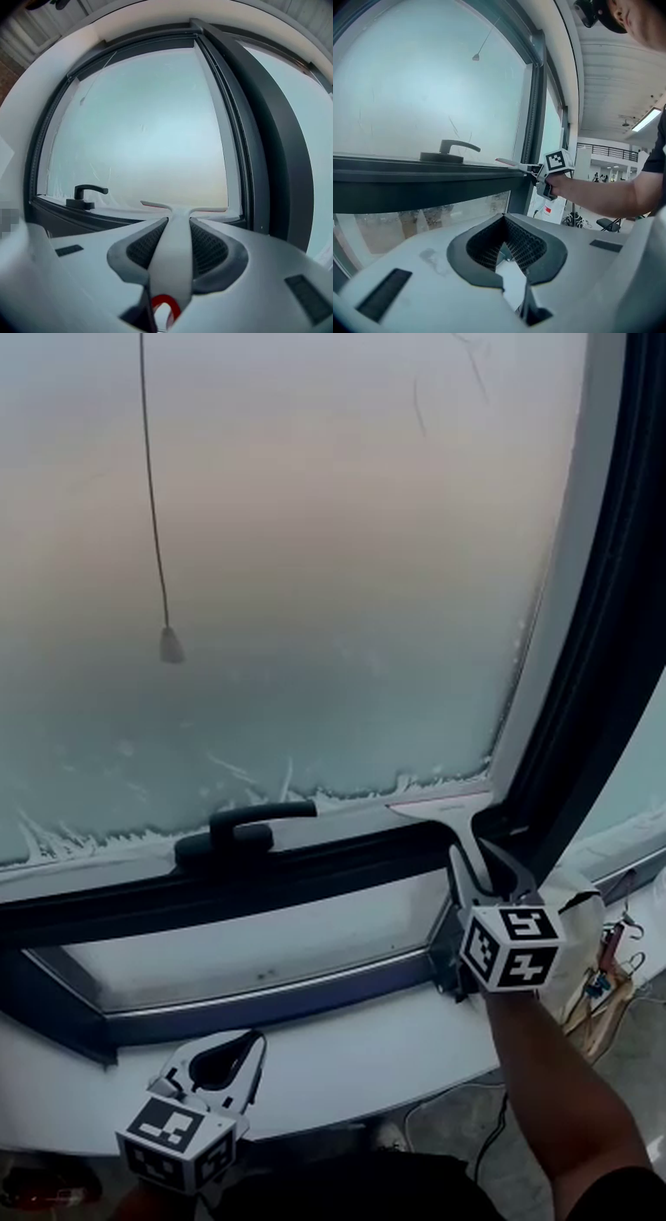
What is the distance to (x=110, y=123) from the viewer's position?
0.951 feet

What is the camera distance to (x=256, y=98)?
11.3cm

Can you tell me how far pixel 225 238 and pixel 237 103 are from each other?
21.1cm

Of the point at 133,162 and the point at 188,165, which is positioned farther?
the point at 133,162

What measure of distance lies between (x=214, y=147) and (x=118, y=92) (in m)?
0.40

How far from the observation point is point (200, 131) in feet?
0.74

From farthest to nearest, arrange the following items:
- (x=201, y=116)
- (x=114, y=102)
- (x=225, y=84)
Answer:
(x=114, y=102)
(x=201, y=116)
(x=225, y=84)

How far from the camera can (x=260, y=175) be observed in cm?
11.0

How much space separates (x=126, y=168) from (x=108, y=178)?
0.06 metres

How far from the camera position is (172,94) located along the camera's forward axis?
269 mm

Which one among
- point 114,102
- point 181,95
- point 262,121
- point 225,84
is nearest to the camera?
point 262,121

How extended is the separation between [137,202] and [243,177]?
216 millimetres

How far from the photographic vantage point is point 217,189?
191mm

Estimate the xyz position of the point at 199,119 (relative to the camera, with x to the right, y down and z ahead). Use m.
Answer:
(0.081, -0.122, 0.234)

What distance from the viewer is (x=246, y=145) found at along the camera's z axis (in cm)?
12.7

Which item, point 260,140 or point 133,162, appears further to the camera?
point 133,162

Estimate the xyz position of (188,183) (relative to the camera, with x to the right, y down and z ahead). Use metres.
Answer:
(0.046, 0.037, 0.206)

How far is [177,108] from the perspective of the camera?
25.3cm

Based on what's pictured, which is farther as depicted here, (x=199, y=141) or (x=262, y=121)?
(x=199, y=141)

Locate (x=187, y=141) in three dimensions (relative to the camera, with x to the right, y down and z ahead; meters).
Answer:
(0.049, -0.060, 0.227)

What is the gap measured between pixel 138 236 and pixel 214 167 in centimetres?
19.1

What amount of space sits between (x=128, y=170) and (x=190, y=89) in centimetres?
30.0

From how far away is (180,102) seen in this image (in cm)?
25.6
